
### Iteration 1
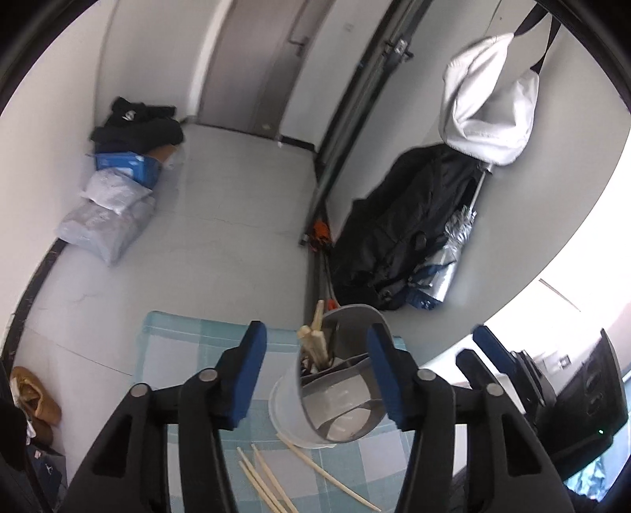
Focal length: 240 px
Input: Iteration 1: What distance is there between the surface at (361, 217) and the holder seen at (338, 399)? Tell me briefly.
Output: 494 mm
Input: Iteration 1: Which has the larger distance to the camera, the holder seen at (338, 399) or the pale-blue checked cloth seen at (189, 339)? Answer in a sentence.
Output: I think the pale-blue checked cloth.

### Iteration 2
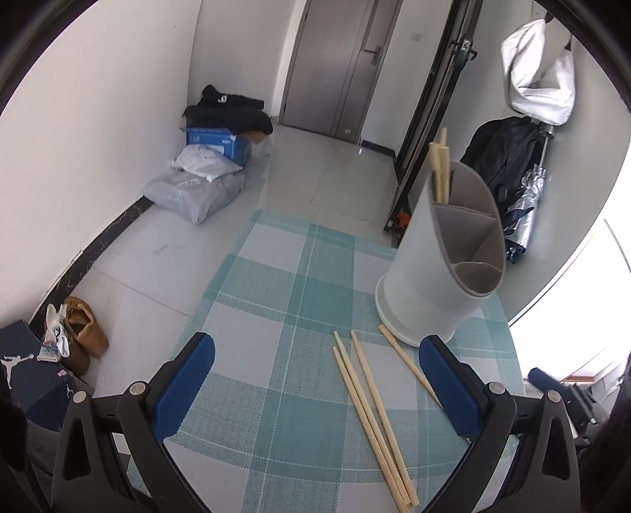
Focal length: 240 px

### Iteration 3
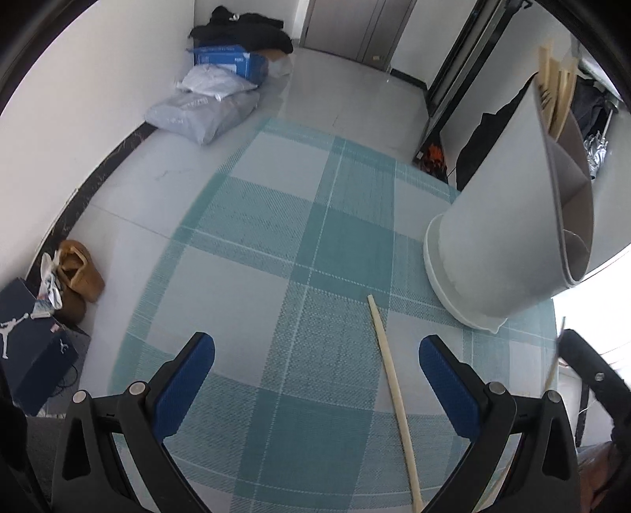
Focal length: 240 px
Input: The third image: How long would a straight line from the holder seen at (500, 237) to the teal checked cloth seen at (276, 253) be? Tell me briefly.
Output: 143 mm or so.
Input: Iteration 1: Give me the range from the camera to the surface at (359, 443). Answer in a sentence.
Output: It's 280 mm away.
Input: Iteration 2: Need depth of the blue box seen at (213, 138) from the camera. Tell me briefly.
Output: Somewhere near 1013 mm.
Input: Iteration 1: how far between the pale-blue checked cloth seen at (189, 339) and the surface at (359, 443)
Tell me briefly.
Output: Around 283 mm, point to point.
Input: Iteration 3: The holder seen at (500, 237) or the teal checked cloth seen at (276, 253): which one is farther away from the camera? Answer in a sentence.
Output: The more distant is the teal checked cloth.
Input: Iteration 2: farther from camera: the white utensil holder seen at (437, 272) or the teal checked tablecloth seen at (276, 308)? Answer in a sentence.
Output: The teal checked tablecloth is the farther one.
